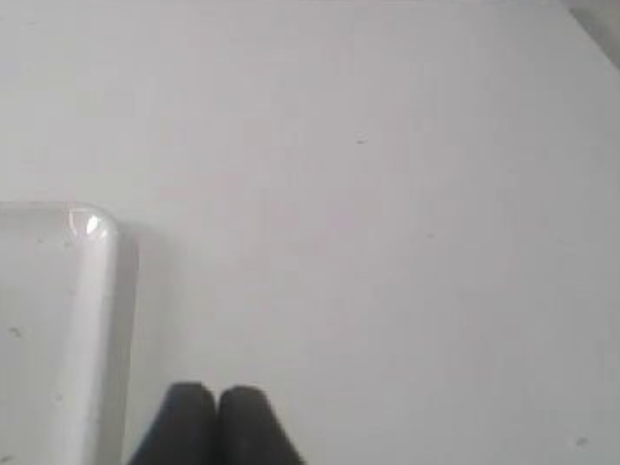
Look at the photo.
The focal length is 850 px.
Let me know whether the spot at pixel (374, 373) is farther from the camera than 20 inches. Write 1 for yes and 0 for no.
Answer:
0
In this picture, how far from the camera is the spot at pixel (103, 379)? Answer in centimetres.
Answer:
36 centimetres
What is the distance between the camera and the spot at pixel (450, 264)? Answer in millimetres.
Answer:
450 millimetres
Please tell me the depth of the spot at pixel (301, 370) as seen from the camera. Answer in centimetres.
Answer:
38 centimetres
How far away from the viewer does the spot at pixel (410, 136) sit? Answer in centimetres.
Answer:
56 centimetres
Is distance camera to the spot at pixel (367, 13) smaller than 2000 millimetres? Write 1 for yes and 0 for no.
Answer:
1
